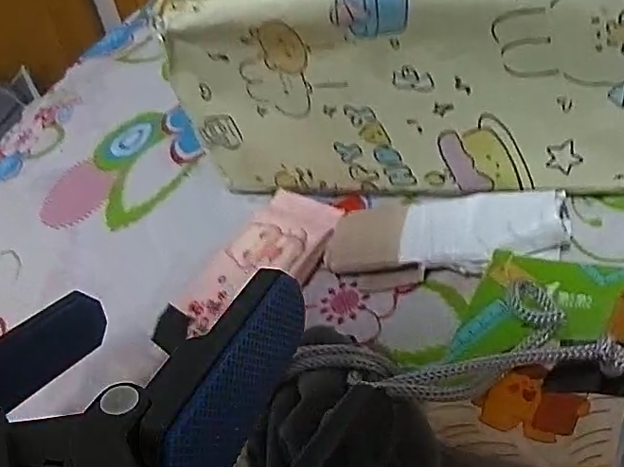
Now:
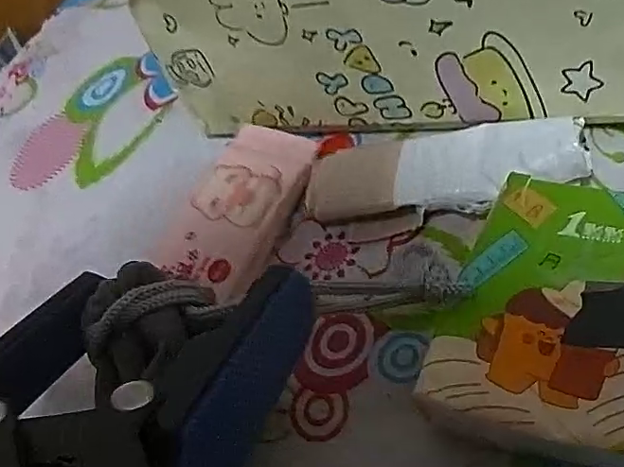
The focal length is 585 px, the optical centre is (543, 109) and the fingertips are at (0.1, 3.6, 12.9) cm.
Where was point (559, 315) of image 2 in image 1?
[539, 368]
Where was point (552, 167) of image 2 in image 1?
[535, 236]
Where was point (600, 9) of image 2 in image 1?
[579, 97]
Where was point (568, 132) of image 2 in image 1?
[550, 205]
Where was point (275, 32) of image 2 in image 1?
[299, 106]
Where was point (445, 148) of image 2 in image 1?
[444, 214]
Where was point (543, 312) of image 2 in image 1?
[525, 365]
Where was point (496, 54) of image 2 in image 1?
[490, 133]
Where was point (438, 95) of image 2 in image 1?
[440, 167]
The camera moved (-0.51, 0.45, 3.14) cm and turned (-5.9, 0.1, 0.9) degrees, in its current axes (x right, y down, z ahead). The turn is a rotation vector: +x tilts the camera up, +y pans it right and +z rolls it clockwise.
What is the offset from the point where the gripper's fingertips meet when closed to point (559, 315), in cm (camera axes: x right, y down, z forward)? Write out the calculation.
Match in image 1: (539, 368)
Lens distortion: too large to triangulate
Estimated depth: about 12.7 cm
Right of the camera: about 0.4 cm
Down from the camera: about 4.7 cm
From the fingertips = (right, down, depth) - fingertips = (0.4, 4.7, 12.7) - (0.1, 3.6, 12.9) = (0.3, 1.1, -0.2) cm
Would closing now pinch that exact spot? yes
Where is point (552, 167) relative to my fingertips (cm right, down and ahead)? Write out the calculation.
Match in image 1: (535, 236)
Lens distortion: small
Corrected for the turn = (535, 236) rotated by (5.9, -0.1, -0.9) degrees = (536, 174)
Shift in x = 536 - 552 = -16 px
Pixels from centre = 536 - 543 = -7 px
Depth = (focal length * move right - pixels from centre * move ahead) / shift = (585 * (-0.51) - (-7) * 3.14) / (-16) = (-298.35 - (-21.98)) / (-16) = -276.37 / (-16) = 17.3 cm
Right of the camera = (x - centre x) * depth / focal length = (552 - 543) * 17.3 / 585 = 0.3 cm
Down from the camera = (y - centre y) * depth / focal length = (167 - 109) * 17.3 / 585 = 1.7 cm
From the fingertips = (right, down, depth) - fingertips = (0.3, 1.7, 17.3) - (0.1, 3.6, 12.9) = (0.2, -1.9, 4.4) cm
Would closing now pinch that exact spot? no
